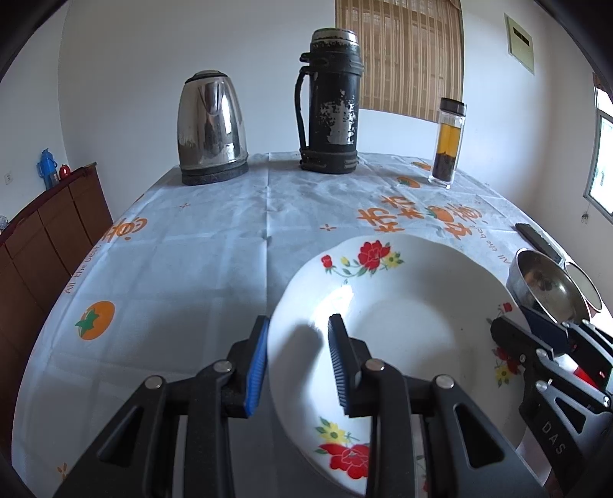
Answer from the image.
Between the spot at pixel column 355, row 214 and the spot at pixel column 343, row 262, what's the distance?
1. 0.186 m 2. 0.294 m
1
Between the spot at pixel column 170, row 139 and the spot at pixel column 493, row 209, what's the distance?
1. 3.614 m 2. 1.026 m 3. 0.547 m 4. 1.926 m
4
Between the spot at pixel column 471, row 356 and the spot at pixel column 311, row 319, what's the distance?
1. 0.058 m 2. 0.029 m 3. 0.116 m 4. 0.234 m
3
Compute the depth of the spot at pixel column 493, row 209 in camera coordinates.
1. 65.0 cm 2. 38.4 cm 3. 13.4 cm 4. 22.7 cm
2
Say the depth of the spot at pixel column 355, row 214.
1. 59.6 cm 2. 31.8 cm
2
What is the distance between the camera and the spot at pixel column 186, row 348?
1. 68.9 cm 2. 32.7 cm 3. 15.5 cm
3
